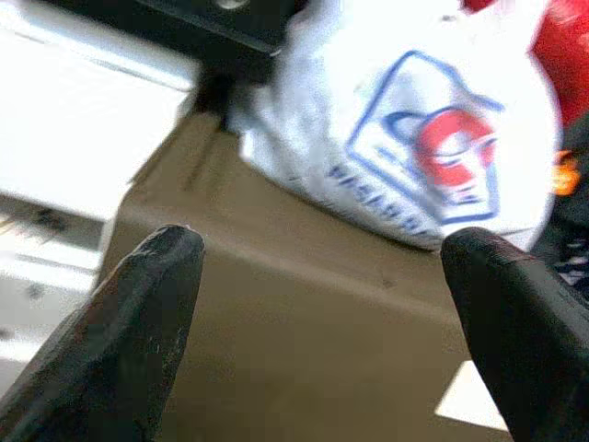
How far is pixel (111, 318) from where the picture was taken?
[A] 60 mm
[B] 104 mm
A
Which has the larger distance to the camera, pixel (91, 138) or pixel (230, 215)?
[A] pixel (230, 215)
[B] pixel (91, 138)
B
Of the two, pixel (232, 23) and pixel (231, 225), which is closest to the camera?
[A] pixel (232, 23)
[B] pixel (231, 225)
B
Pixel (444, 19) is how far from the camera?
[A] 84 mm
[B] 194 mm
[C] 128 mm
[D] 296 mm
D
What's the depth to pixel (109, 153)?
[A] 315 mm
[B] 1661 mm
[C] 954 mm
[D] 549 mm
A
